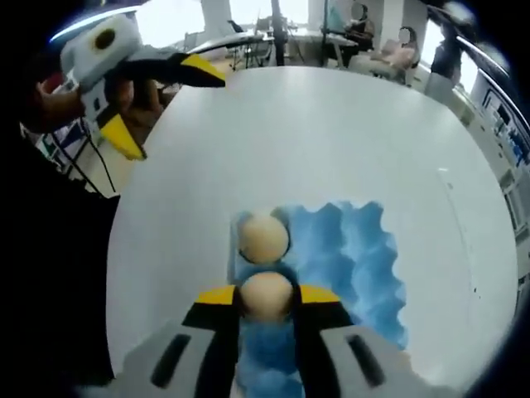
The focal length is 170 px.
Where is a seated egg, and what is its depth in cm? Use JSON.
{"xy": [263, 238], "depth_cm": 12.4}
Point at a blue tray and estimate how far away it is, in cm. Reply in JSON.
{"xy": [364, 257], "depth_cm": 13.2}
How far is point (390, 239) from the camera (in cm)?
13.1
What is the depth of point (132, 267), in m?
0.17
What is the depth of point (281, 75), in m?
0.39
